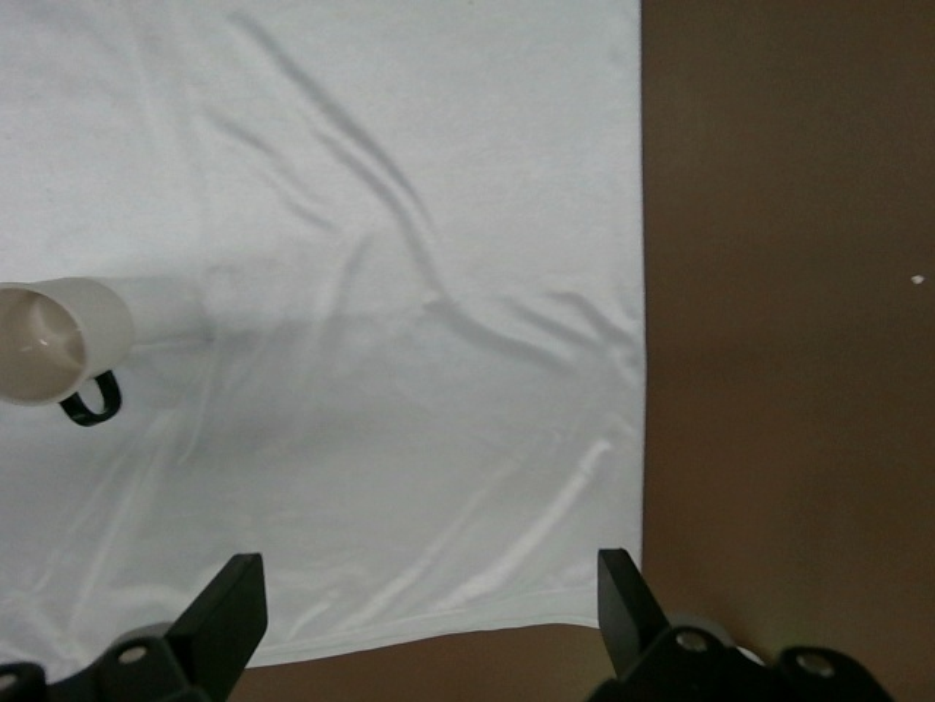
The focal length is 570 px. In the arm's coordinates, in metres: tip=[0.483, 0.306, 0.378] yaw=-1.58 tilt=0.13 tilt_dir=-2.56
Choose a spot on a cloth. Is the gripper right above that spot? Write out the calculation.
Cloth: pixel (390, 189)
Spot straight below the gripper: (424, 325)
Error right in the image ≈ -0.027 m
Error up in the image ≈ 0.126 m
Image right, in the arm's axes = (cos(yaw), sin(yaw)) = (cos(-1.58), sin(-1.58)) = (-0.009, -1.000)
Image up, in the arm's axes = (-sin(yaw), cos(yaw)) = (1.000, -0.009)
Move = error right * image right + error up * image up = -0.027 * (-0.009, -1.000) + 0.126 * (1.000, -0.009) = (0.126, 0.026) m
Goal = tip + move = (0.483, 0.306) + (0.126, 0.026) = (0.609, 0.332) m
Distance to move = sqrt(0.126^2 + 0.026^2) = 0.129 m
Lined up (within 0.02 m)? 0.129 >= 0.02, so no
